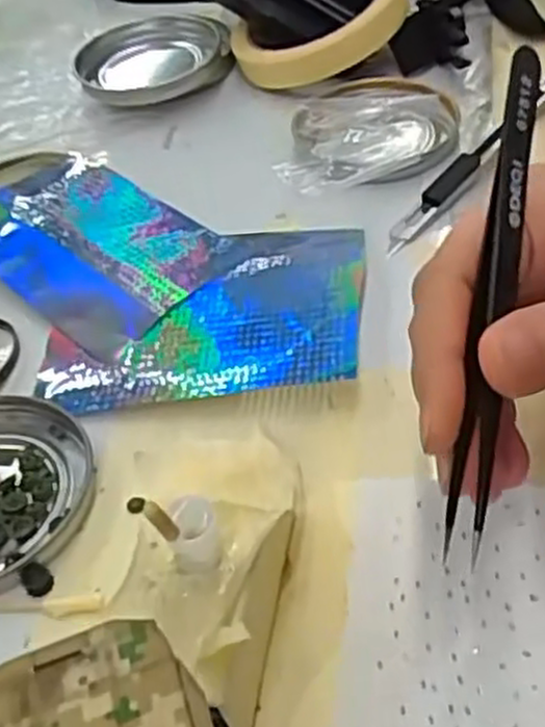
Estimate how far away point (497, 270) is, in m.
0.206
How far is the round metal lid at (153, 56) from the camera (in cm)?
45.8
